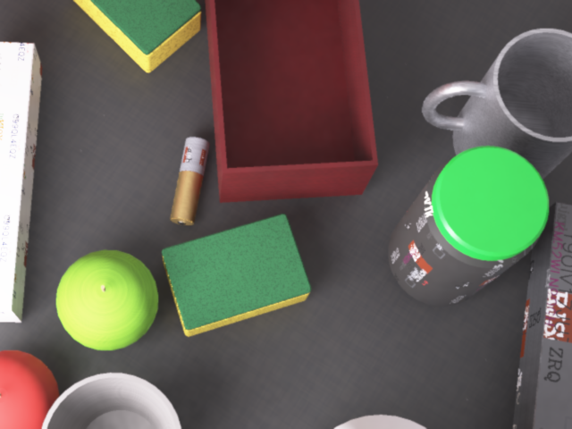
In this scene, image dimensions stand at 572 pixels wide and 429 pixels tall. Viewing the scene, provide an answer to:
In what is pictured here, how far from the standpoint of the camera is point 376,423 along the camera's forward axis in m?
0.506

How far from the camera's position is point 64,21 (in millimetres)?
811

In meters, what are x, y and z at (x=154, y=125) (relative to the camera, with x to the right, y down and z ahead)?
(-0.102, -0.069, 0.794)

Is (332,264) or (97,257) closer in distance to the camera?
(97,257)

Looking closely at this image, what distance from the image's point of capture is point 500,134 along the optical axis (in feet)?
2.368

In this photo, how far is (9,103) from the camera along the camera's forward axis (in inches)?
29.16

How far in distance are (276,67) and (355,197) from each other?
12.2 cm

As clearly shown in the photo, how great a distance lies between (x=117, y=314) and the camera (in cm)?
69.0

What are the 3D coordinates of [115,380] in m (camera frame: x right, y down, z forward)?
(-0.110, 0.107, 0.663)

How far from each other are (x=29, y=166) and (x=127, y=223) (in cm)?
8.3

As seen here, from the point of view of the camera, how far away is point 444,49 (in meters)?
0.835

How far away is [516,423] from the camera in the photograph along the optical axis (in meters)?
0.746

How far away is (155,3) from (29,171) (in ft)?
0.521

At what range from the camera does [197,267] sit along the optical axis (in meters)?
0.732

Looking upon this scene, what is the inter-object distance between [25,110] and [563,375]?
427 mm

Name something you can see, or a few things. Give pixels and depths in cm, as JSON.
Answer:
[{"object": "sponge", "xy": [236, 274], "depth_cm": 73.3}, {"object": "battery", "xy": [189, 181], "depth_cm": 76.5}, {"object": "jar", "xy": [468, 225], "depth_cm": 63.3}]

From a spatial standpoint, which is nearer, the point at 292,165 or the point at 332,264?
the point at 292,165
